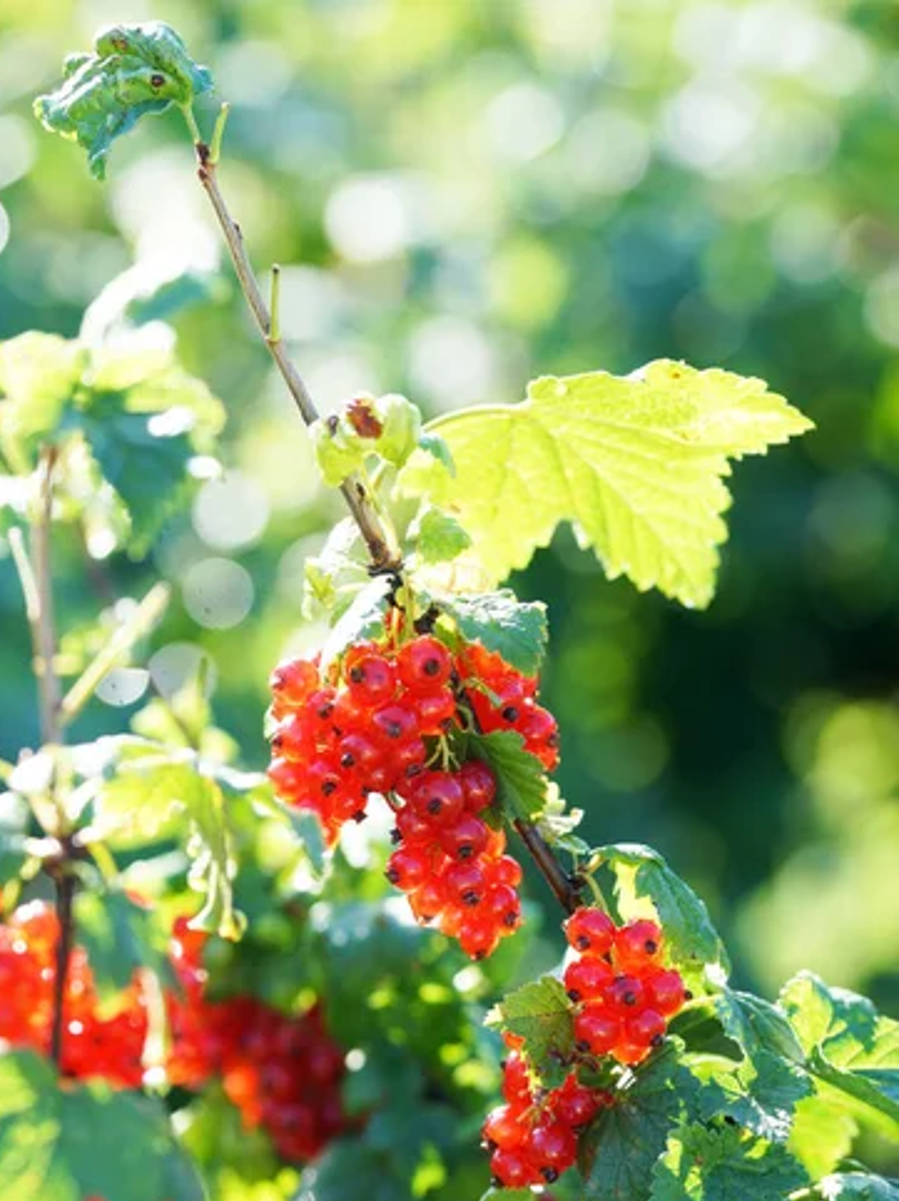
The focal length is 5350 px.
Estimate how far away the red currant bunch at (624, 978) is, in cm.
91.3
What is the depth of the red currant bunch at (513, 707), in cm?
92.2
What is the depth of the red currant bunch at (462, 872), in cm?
91.9
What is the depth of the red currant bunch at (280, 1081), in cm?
107.9
